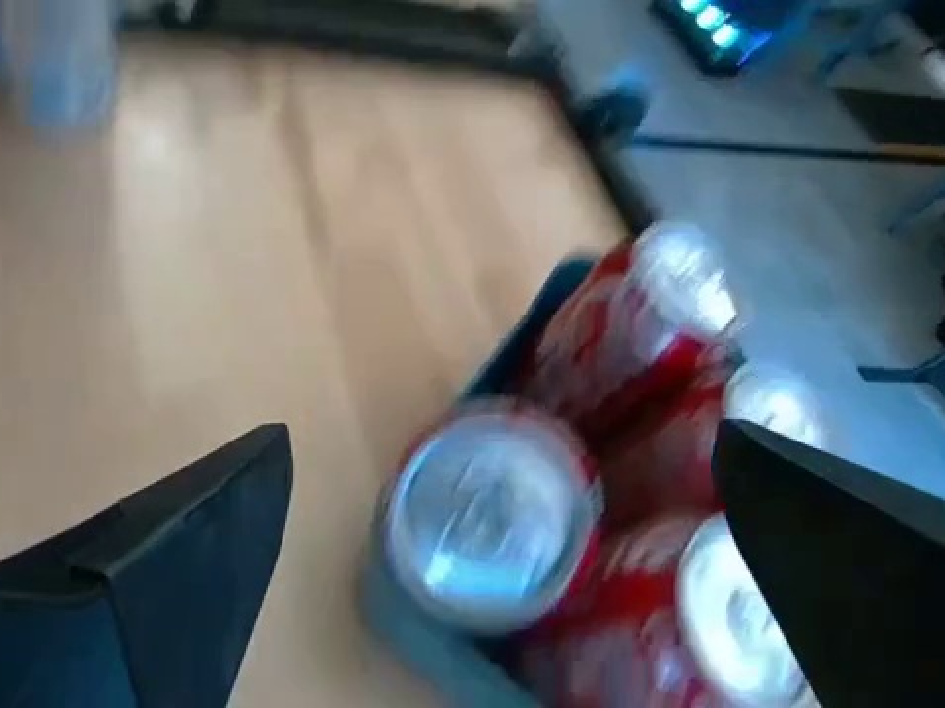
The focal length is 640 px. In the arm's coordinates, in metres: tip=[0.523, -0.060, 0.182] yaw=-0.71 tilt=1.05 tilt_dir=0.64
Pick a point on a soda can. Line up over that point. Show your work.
Soda can: pixel (489, 518)
Going straight down, the gripper lands at: (302, 668)
Offset right in the picture: about 0.031 m
Offset up in the picture: about 0.022 m
Picture right, in the arm's axes = (cos(yaw), sin(yaw)) = (cos(-0.71), sin(-0.71)) = (0.758, -0.652)
Picture up, in the arm's axes = (-sin(yaw), cos(yaw)) = (0.652, 0.758)
Move = offset right * picture right + offset up * picture up = 0.031 * (0.758, -0.652) + 0.022 * (0.652, 0.758) = (0.038, -0.004) m
Goal = tip + move = (0.523, -0.060) + (0.038, -0.004) = (0.561, -0.064) m
Length of the move = sqrt(0.038^2 + (-0.004)^2) = 0.038 m
Lined up before the move (within 0.02 m)? 0.038 >= 0.02, so no
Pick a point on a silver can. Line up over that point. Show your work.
Silver can: pixel (733, 638)
Going straight down, the gripper lands at: (302, 668)
Offset right in the picture: about 0.099 m
Offset up in the picture: about -0.007 m (measured in the arm's xy plane; from this camera angle, the point appears above the landing spot)
Picture right, in the arm's axes = (cos(yaw), sin(yaw)) = (cos(-0.71), sin(-0.71)) = (0.758, -0.652)
Picture up, in the arm's axes = (-sin(yaw), cos(yaw)) = (0.652, 0.758)
Move = offset right * picture right + offset up * picture up = 0.099 * (0.758, -0.652) + (-0.007) * (0.652, 0.758) = (0.070, -0.070) m
Goal = tip + move = (0.523, -0.060) + (0.070, -0.070) = (0.593, -0.130) m
Length of the move = sqrt(0.070^2 + (-0.070)^2) = 0.099 m
Lined up before the move (within 0.02 m)? 0.099 >= 0.02, so no
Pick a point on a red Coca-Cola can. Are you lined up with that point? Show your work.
Red Coca-Cola can: pixel (646, 315)
Going straight down, the gripper lands at: (302, 668)
Offset right in the picture: about 0.095 m
Offset up in the picture: about 0.108 m
Picture right, in the arm's axes = (cos(yaw), sin(yaw)) = (cos(-0.71), sin(-0.71)) = (0.758, -0.652)
Picture up, in the arm's axes = (-sin(yaw), cos(yaw)) = (0.652, 0.758)
Move = offset right * picture right + offset up * picture up = 0.095 * (0.758, -0.652) + 0.108 * (0.652, 0.758) = (0.142, 0.020) m
Goal = tip + move = (0.523, -0.060) + (0.142, 0.020) = (0.665, -0.040) m
Length of the move = sqrt(0.142^2 + 0.020^2) = 0.143 m
Lined up (within 0.02 m)? 0.143 >= 0.02, so no
